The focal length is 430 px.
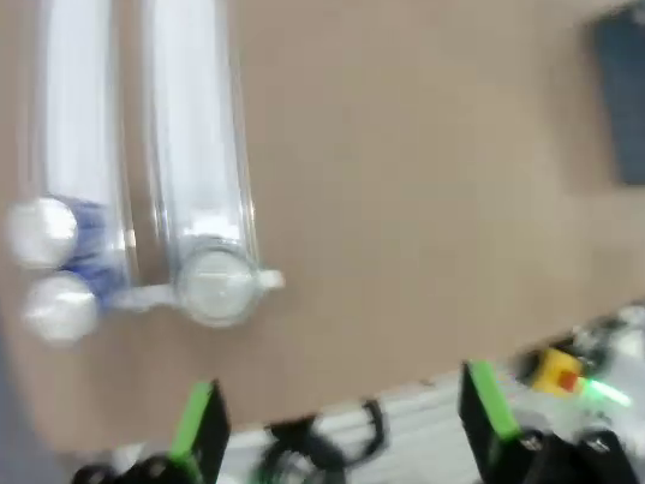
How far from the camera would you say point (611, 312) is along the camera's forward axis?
1.918ft

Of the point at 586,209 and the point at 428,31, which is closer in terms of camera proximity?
the point at 428,31

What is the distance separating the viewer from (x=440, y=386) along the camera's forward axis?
653mm

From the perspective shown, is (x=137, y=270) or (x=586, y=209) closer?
(x=137, y=270)

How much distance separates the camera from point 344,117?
455mm

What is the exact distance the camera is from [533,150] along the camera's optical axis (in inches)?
20.93

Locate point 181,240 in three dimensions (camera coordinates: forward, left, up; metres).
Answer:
(0.406, 0.136, 0.002)

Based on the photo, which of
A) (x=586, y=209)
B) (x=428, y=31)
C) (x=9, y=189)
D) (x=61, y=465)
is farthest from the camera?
(x=61, y=465)

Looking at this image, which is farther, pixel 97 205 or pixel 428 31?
pixel 428 31

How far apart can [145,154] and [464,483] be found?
73.2 centimetres

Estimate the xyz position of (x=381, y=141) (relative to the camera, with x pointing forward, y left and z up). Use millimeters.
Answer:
(468, -65, 112)

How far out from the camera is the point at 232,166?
1.381 ft

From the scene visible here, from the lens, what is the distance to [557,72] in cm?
54.9

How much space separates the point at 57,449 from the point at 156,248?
0.260 m

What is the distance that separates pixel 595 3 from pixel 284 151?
0.641 m

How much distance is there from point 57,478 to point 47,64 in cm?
144.8

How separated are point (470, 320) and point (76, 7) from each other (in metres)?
0.580

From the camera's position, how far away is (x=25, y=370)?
370 mm

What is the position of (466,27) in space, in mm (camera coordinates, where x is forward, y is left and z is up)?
(500, -186, 283)

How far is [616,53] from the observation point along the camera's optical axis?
0.539m

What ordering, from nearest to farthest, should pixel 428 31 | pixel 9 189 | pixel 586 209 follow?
pixel 9 189 → pixel 428 31 → pixel 586 209

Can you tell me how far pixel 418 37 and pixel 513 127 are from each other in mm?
171

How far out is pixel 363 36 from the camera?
0.459m
